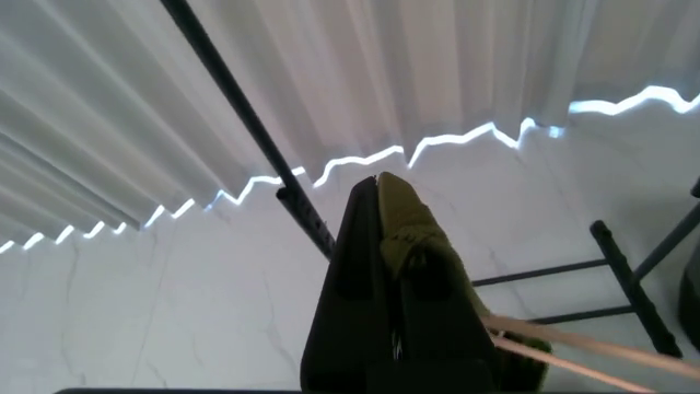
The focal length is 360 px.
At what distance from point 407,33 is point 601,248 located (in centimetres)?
91.2

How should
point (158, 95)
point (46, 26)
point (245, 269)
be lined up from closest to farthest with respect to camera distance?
point (46, 26), point (158, 95), point (245, 269)

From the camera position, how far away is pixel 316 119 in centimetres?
137.3

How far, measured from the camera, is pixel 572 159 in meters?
1.30

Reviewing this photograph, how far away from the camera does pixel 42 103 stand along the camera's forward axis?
117.8 centimetres

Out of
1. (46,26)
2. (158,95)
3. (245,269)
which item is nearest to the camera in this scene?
(46,26)

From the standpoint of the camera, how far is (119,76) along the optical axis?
1109 millimetres

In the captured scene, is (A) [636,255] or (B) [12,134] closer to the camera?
(A) [636,255]

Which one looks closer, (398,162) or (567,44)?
(567,44)

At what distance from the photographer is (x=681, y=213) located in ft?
3.60

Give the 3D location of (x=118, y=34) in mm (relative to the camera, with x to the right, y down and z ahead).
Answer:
(-677, -484, 1028)

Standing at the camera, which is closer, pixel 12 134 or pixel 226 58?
pixel 226 58

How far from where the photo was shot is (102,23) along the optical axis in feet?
3.26

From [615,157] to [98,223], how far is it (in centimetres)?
228.9

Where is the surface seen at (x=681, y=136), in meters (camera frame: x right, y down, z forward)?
(1.165, -0.221, 1.235)

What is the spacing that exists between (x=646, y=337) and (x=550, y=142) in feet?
2.35

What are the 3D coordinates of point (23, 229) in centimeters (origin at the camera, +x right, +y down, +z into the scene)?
(-163.7, 15.1, 176.0)

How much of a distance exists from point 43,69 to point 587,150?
1845mm

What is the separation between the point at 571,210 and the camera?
120.1 cm

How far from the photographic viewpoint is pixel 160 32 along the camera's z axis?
40.19 inches

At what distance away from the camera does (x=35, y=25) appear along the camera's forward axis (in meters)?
0.98

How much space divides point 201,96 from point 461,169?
3.285 ft

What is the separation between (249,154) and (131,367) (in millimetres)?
939
